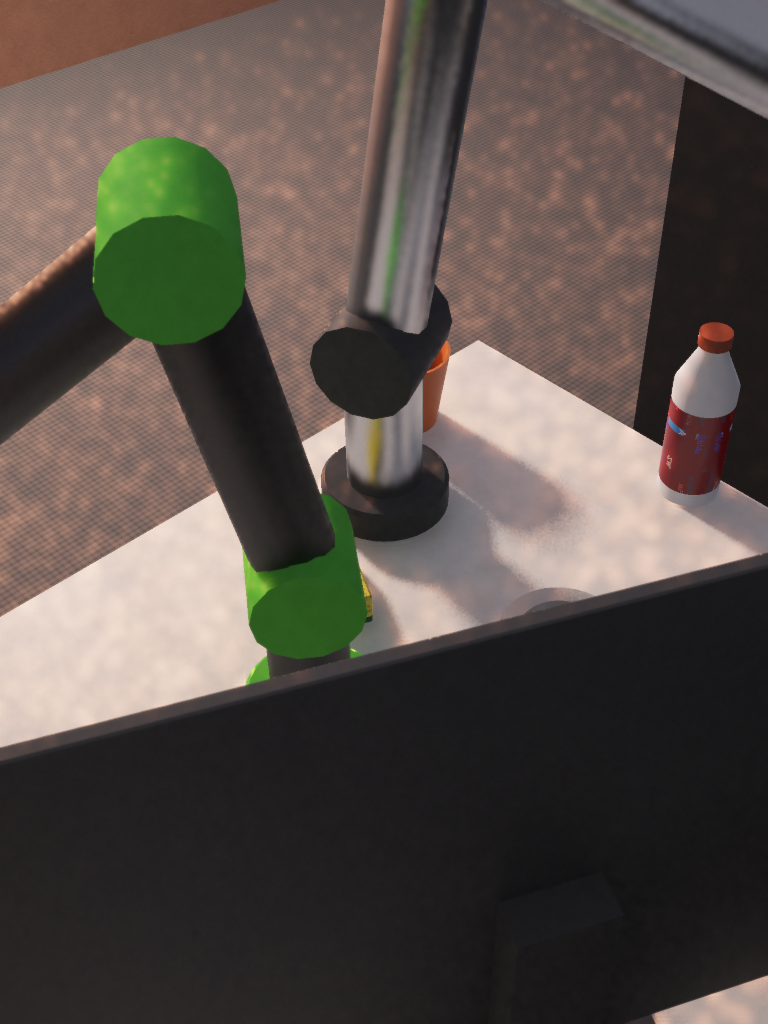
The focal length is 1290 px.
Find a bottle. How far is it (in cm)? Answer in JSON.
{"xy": [700, 420], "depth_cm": 117.4}
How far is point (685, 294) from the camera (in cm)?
165.8
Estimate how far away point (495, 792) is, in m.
0.56
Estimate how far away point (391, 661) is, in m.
0.48
